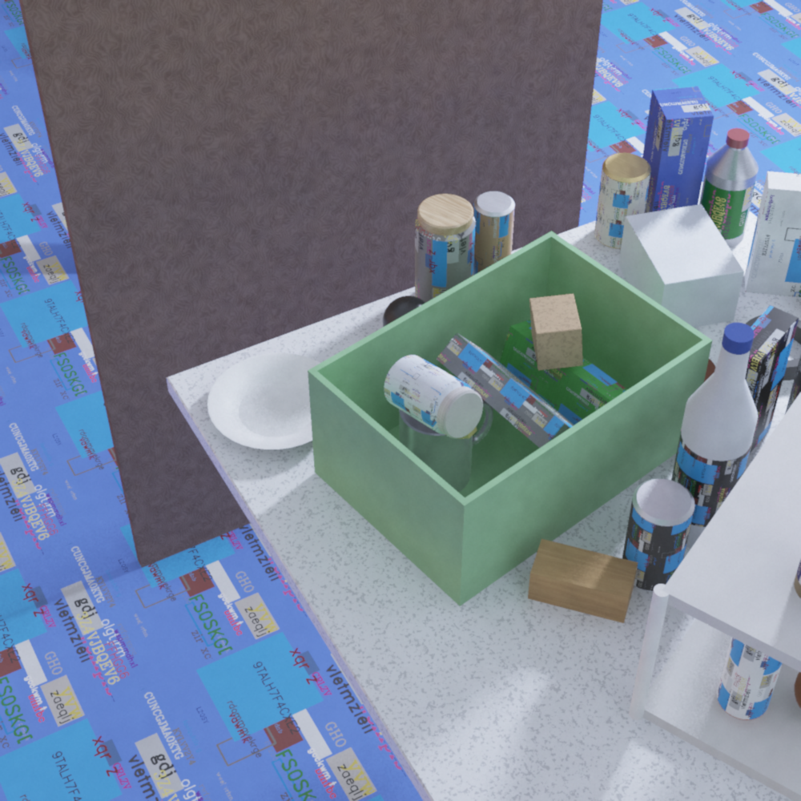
Prompt: What's the depth of the jar at pixel [443, 244] in this frame? A rough figure will do.
Response: 1.8 m

Prompt: Estimate depth: the bottle at pixel [717, 431]. A rough figure will do.
Response: 1.5 m

Prompt: Tell me the distance from the camera to the can at pixel [620, 195]. A rough figure will do.
Response: 1.9 m

Prompt: what depth is point [629, 142] at
A rough figure will do.
Response: 3.5 m

